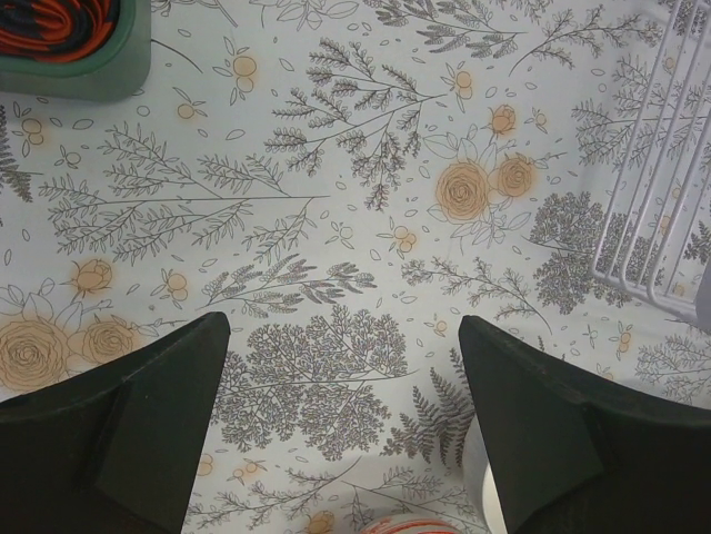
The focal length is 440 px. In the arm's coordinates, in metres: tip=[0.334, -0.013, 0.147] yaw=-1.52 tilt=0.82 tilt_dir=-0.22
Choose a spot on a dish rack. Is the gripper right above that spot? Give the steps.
Dish rack: at (652, 250)
Going straight down, the gripper lands at: (289, 280)
Offset right in the image ≈ 0.286 m
Offset up in the image ≈ 0.015 m
Image right, in the arm's axes = (cos(yaw), sin(yaw)) = (cos(-1.52), sin(-1.52)) = (0.051, -0.999)
Image up, in the arm's axes = (-sin(yaw), cos(yaw)) = (0.999, 0.051)
Move = offset right × image right + offset up × image up = 0.286 × (0.051, -0.999) + 0.015 × (0.999, 0.051) = (0.030, -0.285) m
Goal = tip + move = (0.334, -0.013) + (0.030, -0.285) = (0.364, -0.298) m
Distance to move = √(0.030² + (-0.285)²) = 0.287 m
Lined up (within 0.02 m)? 0.287 ≥ 0.02, so no
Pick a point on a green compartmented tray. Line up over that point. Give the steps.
Green compartmented tray: at (109, 75)
Going straight down, the gripper lands at: (289, 280)
Offset right in the image ≈ -0.083 m
Offset up in the image ≈ 0.094 m
Image right, in the arm's axes = (cos(yaw), sin(yaw)) = (cos(-1.52), sin(-1.52)) = (0.051, -0.999)
Image up, in the arm's axes = (-sin(yaw), cos(yaw)) = (0.999, 0.051)
Move = offset right × image right + offset up × image up = -0.083 × (0.051, -0.999) + 0.094 × (0.999, 0.051) = (0.090, 0.088) m
Goal = tip + move = (0.334, -0.013) + (0.090, 0.088) = (0.424, 0.075) m
Distance to move = √(0.090² + 0.088²) = 0.126 m
Lined up already (within 0.02 m)? 0.126 ≥ 0.02, so no
